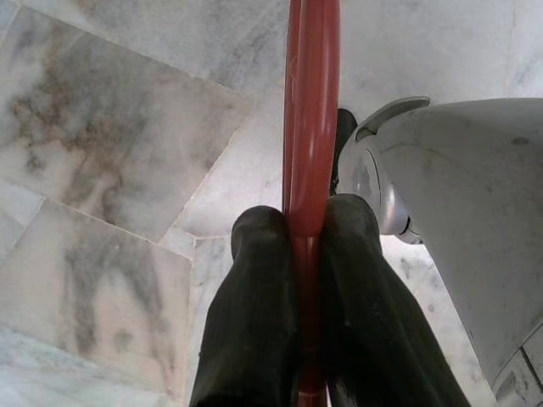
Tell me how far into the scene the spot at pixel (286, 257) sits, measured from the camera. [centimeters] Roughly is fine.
7 cm.
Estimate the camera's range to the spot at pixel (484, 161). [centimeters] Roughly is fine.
14 cm.
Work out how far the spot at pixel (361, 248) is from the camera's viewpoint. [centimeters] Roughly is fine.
7 cm.
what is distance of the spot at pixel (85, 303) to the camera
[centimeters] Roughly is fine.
72 cm.
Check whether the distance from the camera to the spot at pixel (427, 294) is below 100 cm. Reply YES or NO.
YES.
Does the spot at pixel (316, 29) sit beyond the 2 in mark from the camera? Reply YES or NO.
YES.
